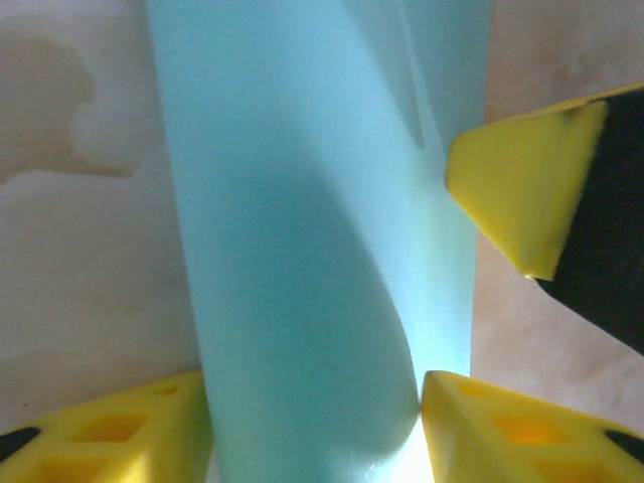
Taking depth into account, what's the distance between point column 100, row 121 and the paper at column 302, row 252?
Answer:
~1.9 inches
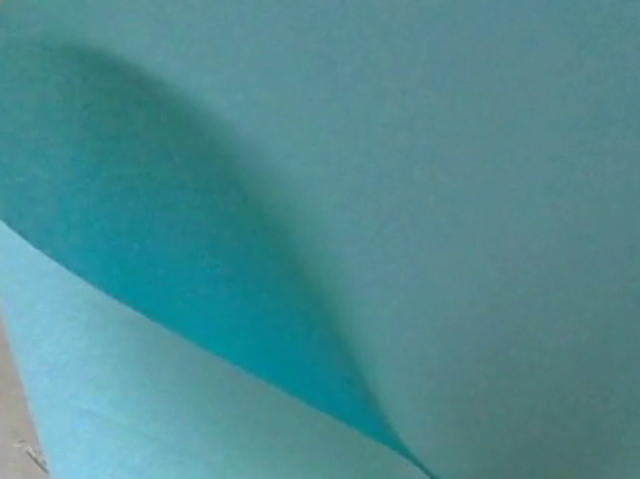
Taking depth into account, what's the distance between the paper at column 569, row 161 and point column 192, row 453?
Answer:
~2.4 inches
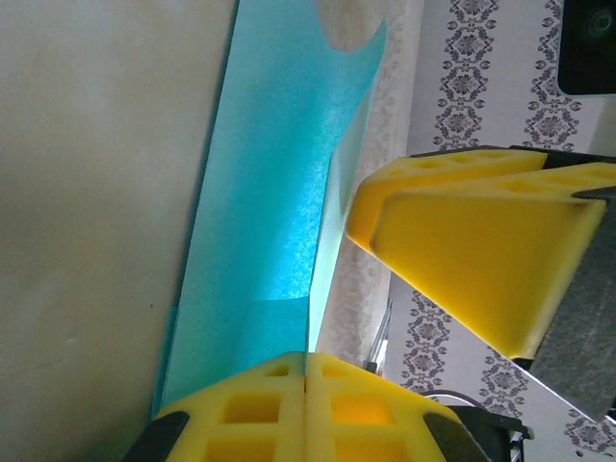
Taking depth into account, what's the distance between point column 104, row 310 and the paper at column 269, row 192?
Answer:
~2.2 inches
